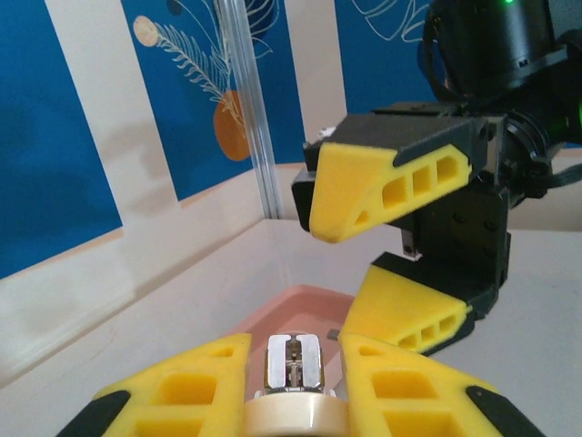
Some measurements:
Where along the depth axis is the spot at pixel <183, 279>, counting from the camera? 0.666 m
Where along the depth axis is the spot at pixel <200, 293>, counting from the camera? 0.604 m
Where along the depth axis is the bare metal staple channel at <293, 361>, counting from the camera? 0.088 m
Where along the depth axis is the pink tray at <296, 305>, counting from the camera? 0.484 m
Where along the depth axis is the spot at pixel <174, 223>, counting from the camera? 0.718 m
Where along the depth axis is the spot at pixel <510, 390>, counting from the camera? 0.323 m
